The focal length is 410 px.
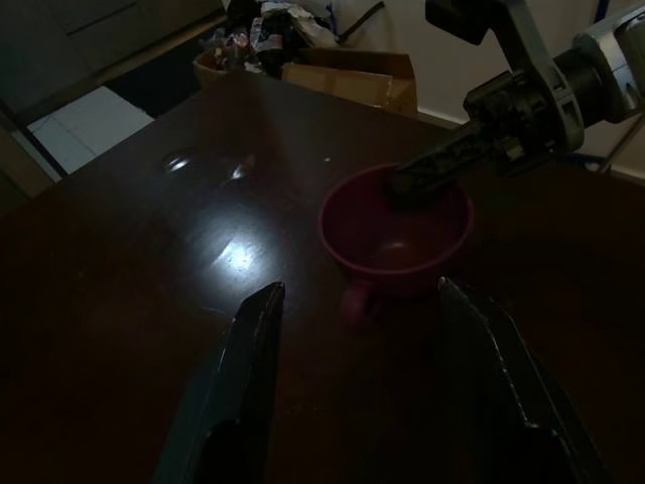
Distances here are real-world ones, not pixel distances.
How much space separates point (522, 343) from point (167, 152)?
482 millimetres

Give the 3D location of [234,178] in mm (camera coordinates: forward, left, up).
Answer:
(422, 94, 65)

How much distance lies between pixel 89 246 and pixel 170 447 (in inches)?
15.29

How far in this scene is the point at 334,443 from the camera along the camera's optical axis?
0.227 m

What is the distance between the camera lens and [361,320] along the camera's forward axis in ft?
0.872

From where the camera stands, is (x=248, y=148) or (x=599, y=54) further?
(x=248, y=148)

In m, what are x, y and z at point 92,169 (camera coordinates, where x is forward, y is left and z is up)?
(0.497, 0.286, 0.088)

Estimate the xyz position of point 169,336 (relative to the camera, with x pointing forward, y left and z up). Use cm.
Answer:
(30.2, 11.5, -7.0)

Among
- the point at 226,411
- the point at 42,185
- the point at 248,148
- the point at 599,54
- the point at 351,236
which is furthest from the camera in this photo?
the point at 42,185

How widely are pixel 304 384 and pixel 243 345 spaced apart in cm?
18.7

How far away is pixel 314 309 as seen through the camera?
28.6 centimetres

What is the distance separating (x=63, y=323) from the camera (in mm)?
334

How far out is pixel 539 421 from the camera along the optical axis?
2.54 inches

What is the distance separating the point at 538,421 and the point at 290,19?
55.21 inches

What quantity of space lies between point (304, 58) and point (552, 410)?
137.2cm

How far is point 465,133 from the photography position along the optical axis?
234 mm

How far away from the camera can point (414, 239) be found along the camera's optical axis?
0.291 metres

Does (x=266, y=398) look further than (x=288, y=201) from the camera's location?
No

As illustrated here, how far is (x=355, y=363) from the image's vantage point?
0.832 feet

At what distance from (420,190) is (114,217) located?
32.0 centimetres

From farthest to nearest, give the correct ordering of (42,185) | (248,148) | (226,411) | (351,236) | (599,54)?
(42,185) > (248,148) > (351,236) > (599,54) > (226,411)

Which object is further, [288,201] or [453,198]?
[288,201]

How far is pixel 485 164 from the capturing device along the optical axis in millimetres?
240
